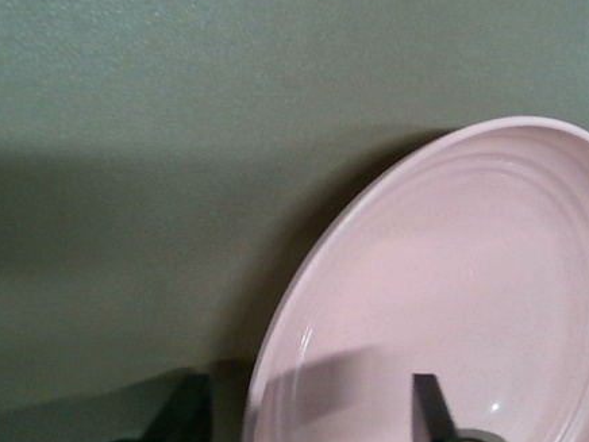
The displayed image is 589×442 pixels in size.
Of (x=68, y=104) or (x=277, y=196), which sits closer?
(x=68, y=104)

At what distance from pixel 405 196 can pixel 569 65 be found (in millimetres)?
99

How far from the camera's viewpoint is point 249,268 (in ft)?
0.534

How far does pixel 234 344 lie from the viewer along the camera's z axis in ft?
0.544

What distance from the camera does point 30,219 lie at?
0.445 feet

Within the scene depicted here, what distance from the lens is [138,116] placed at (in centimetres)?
14.1

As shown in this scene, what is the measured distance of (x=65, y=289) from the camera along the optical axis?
0.142m

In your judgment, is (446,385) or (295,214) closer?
(295,214)

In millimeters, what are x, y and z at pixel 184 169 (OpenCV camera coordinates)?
(-30, -14, 148)

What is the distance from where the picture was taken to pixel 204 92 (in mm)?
146

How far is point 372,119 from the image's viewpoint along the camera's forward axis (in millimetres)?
170

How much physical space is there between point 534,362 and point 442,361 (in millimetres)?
55

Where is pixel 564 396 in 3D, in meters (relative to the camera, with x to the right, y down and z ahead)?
(0.125, 0.082, 0.234)

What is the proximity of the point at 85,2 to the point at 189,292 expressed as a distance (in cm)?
8.1

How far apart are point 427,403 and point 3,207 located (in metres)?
0.117

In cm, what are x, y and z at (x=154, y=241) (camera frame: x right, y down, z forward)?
(-3.8, 0.5, 14.9)

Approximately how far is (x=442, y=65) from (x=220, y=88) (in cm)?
8.0

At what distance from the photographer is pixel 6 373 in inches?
5.56

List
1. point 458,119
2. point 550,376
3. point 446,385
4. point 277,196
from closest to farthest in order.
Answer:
point 277,196 < point 458,119 < point 446,385 < point 550,376

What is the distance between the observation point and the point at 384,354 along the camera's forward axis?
189mm

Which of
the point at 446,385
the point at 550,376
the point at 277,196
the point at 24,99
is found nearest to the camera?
the point at 24,99

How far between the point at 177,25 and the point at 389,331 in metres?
0.123

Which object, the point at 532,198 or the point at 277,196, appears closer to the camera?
the point at 277,196
